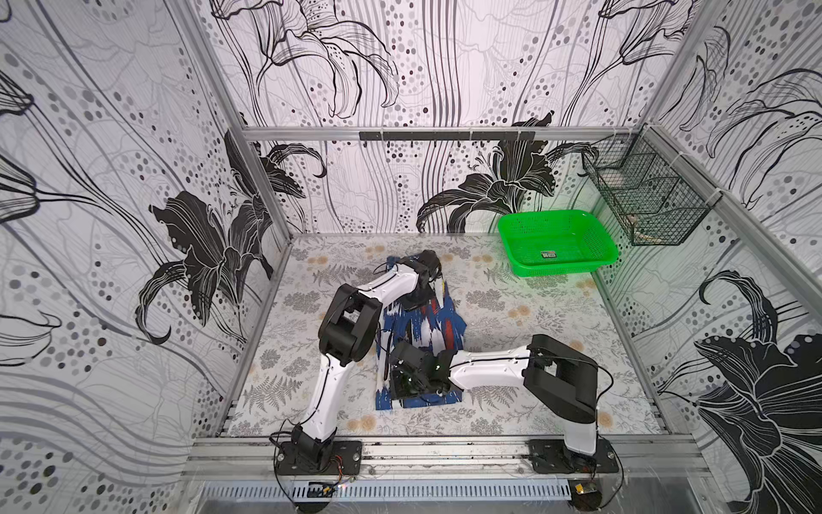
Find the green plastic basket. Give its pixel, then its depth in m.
(534, 246), 1.185 m
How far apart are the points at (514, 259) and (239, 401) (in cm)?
91.1
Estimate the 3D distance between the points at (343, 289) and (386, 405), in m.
0.390
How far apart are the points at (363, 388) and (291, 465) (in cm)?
23.4
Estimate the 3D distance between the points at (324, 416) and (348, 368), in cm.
12.0
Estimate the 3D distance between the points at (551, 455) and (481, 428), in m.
0.171
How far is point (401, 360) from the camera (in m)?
0.670
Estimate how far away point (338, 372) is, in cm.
60.5
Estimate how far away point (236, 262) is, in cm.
95.1
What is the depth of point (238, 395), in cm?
86.3
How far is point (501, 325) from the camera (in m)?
0.986
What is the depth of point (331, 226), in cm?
124.1
